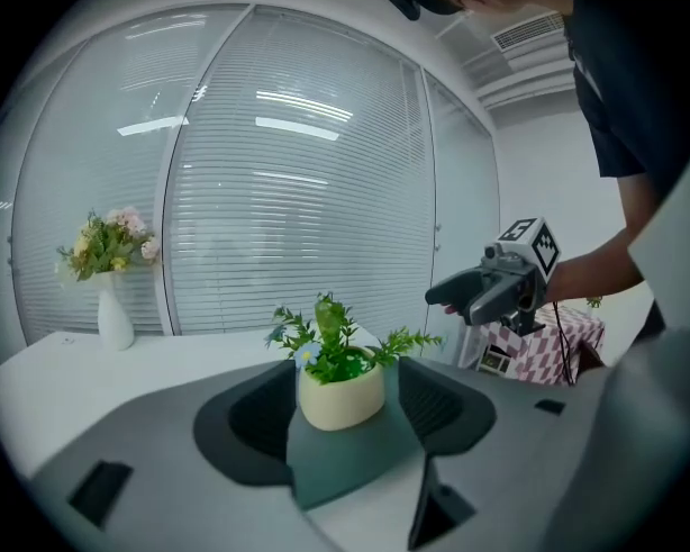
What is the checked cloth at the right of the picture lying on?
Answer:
A table in the background.
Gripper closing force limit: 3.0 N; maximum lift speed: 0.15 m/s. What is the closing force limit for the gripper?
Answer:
The closing force limit is 3.0 N.
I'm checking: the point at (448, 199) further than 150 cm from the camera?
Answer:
no
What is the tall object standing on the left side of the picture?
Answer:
It is a white vase holding a bunch of flowers.
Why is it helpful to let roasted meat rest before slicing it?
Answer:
Resting helps the meat keep more of its juices when it is cut.
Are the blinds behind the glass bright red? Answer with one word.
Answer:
No
